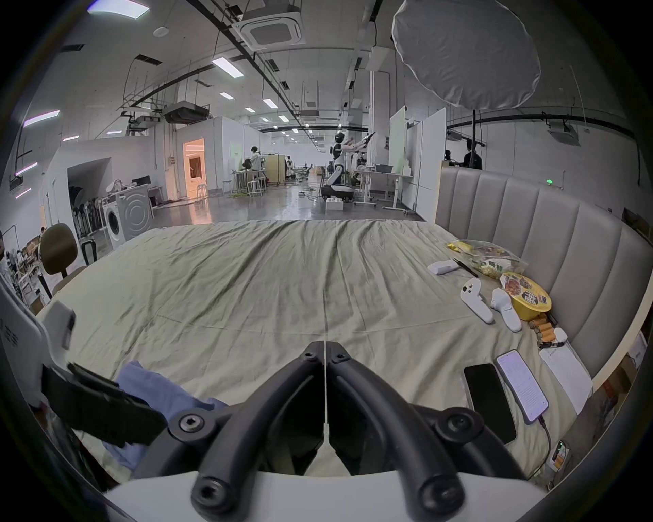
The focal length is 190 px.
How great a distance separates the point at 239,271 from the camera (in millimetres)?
527

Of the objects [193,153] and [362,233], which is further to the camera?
[193,153]

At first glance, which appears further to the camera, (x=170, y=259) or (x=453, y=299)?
(x=170, y=259)

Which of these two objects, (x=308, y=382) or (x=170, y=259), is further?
(x=170, y=259)

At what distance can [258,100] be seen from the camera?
5291 millimetres

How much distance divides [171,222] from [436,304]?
4.863m

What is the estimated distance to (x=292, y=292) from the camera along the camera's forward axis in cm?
45.2

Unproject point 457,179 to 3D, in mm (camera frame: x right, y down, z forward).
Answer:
(645, -401, 755)

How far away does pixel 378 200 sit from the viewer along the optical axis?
176.42 inches

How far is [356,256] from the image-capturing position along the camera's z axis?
631 millimetres

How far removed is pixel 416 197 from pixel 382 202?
1153 millimetres

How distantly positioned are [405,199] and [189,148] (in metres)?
7.820

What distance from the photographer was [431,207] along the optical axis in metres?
2.567

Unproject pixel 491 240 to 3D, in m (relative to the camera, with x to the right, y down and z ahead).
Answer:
(0.649, -0.081, 0.578)

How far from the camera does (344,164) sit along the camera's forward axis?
384.6cm

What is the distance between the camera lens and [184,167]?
214.39 inches

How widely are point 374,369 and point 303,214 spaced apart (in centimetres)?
325.1

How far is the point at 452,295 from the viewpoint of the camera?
0.434m

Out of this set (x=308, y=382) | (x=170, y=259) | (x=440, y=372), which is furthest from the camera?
(x=170, y=259)

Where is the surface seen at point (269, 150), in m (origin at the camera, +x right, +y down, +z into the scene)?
(-2.143, -4.206, 6.324)

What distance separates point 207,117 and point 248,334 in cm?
838.8

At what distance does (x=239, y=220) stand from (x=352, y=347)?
3.420 meters

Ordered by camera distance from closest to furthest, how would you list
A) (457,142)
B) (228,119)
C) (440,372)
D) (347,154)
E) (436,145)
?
(440,372), (436,145), (347,154), (228,119), (457,142)
